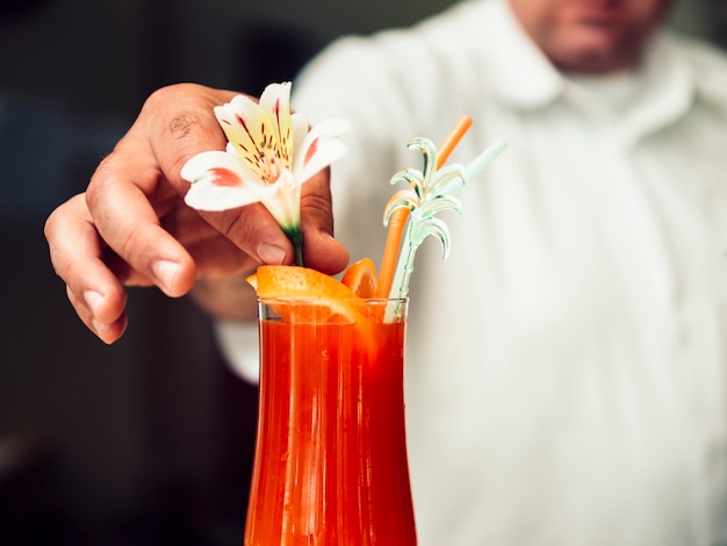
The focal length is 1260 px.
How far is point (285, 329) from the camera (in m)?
0.551
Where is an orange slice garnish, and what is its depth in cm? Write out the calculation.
Location: (308, 294)
Endpoints: (250, 275), (367, 318)
Size in the image = sqrt((367 - 250)^2 + (318 - 275)^2) = 125 px
Real size ≈ 5.3 cm
Distance from the camera = focal length * real size / size in the image = 1260 * 5.3 / 125 = 53.4 cm
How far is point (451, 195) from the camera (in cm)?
54.3
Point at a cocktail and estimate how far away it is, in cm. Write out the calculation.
Location: (329, 335)
Endpoints: (283, 84), (343, 544)
Size in the image = sqrt((343 - 283)^2 + (544 - 84)^2) = 464 px
Real size ≈ 20.3 cm
Distance from the camera = focal length * real size / size in the image = 1260 * 20.3 / 464 = 55.1 cm
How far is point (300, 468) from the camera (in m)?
0.552
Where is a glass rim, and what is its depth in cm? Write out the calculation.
Location: (330, 300)
Endpoints: (257, 300), (408, 300)
Size in the image = 408 - 257 = 151 px
Real size ≈ 6.4 cm
Distance from the camera = focal length * real size / size in the image = 1260 * 6.4 / 151 = 53.4 cm
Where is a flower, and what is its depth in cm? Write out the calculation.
Location: (263, 159)
Endpoints: (188, 203), (342, 120)
Size in the image = sqrt((342 - 188)^2 + (203 - 120)^2) = 175 px
Real size ≈ 7.4 cm
Distance from the camera = focal length * real size / size in the image = 1260 * 7.4 / 175 = 53.3 cm
